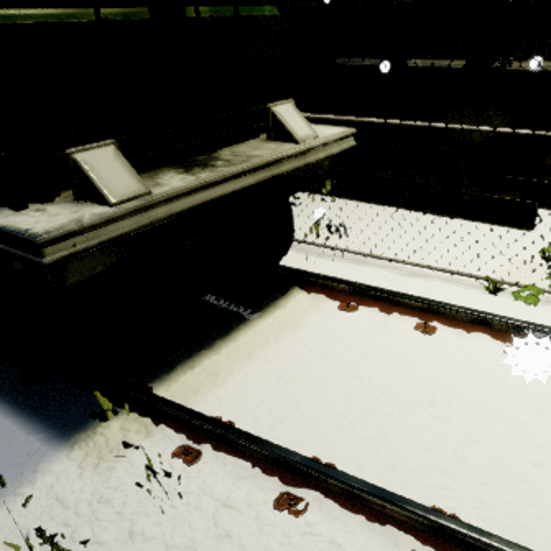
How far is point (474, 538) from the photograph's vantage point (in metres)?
2.25

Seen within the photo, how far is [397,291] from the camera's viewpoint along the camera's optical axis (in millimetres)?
4474

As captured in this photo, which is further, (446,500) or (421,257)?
(421,257)

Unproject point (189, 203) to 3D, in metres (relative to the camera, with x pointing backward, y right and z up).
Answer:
(-3.12, -0.49, 0.40)

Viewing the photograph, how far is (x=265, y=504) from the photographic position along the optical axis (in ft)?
8.74

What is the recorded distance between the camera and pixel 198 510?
2.66 metres

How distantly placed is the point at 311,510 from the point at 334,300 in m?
2.38

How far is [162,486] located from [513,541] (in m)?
1.78

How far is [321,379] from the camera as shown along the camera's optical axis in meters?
3.70

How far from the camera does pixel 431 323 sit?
14.1ft

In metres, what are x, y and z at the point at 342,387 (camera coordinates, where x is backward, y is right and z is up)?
(-3.61, 0.48, -0.79)

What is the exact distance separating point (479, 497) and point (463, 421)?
2.10ft

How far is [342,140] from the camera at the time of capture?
4358mm

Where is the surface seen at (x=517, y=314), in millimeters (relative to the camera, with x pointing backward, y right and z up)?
(-4403, 2063, -350)

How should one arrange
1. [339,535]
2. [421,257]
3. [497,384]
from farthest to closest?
[421,257] → [497,384] → [339,535]

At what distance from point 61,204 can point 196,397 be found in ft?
4.92

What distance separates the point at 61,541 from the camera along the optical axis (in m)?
2.63

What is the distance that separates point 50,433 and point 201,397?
0.97m

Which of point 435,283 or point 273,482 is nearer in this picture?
point 273,482

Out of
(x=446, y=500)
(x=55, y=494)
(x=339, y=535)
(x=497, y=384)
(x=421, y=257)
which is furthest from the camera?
(x=421, y=257)

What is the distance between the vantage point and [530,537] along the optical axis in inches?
95.7

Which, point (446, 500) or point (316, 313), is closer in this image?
point (446, 500)

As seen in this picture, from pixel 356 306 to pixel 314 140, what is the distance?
143 centimetres
